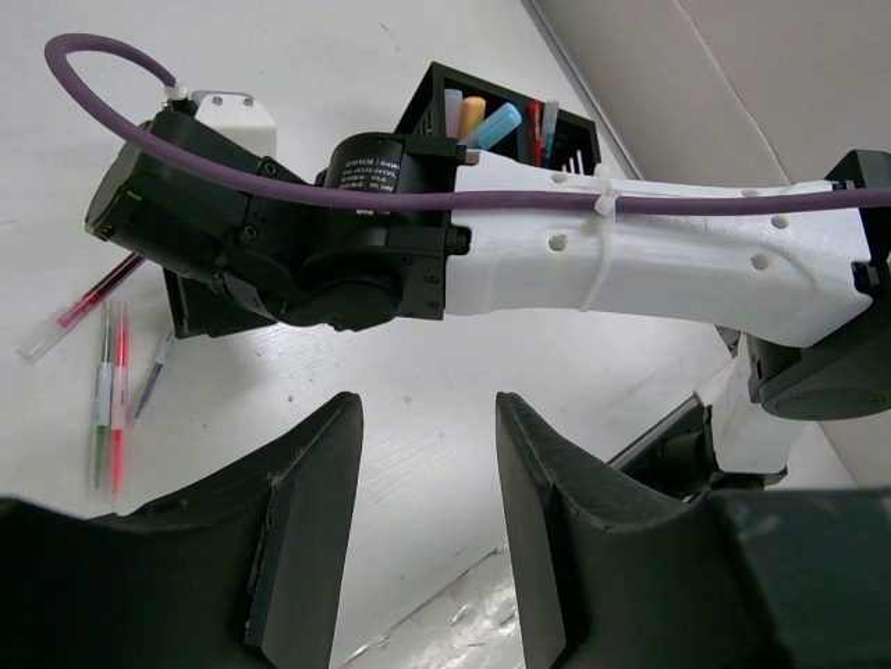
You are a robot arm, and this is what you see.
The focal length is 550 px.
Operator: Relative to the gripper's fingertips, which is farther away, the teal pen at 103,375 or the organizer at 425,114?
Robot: The organizer
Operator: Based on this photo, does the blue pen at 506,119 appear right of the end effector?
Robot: Yes
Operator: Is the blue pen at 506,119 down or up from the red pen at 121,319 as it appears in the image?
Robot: Up
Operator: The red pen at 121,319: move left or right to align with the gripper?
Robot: Right
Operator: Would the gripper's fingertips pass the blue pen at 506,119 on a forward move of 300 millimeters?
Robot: No
